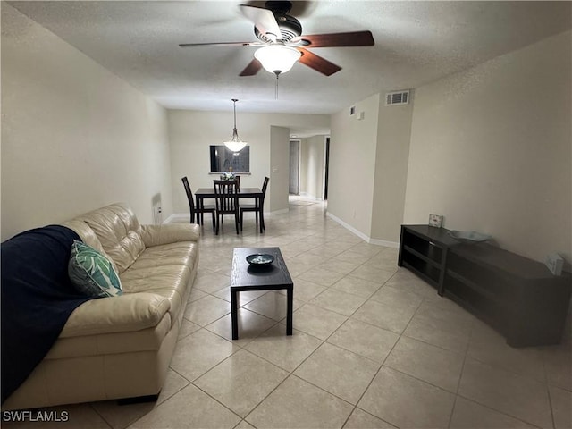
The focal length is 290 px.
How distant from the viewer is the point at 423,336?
7.43 ft

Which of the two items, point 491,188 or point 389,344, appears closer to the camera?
point 389,344

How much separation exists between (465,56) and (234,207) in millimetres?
3845

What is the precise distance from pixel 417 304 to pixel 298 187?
800 centimetres

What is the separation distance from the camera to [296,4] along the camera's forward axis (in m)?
1.83

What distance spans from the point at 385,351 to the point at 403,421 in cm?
57

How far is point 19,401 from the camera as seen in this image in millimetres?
1438

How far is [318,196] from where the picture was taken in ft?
30.9

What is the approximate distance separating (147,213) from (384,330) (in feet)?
12.9

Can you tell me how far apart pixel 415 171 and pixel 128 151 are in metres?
3.98

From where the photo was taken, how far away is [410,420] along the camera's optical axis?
1.53 m

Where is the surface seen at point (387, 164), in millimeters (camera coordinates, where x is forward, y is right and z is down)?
(4422, 1549, -757)

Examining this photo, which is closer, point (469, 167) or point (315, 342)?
point (315, 342)

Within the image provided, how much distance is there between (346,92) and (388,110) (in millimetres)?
676

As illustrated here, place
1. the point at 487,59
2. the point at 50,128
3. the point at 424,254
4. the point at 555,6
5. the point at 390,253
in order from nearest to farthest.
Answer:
the point at 555,6
the point at 50,128
the point at 487,59
the point at 424,254
the point at 390,253

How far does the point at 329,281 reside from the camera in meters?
3.25

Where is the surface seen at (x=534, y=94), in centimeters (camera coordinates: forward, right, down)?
(246, 211, -102)

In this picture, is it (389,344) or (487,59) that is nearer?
(389,344)

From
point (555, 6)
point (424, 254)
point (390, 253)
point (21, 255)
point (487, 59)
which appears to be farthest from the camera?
point (390, 253)

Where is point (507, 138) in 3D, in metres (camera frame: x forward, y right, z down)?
(2.70, 2.06, -0.70)

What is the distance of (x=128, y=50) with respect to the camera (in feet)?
8.83

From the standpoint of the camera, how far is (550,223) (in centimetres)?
233

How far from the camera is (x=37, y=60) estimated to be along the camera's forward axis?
2121 millimetres
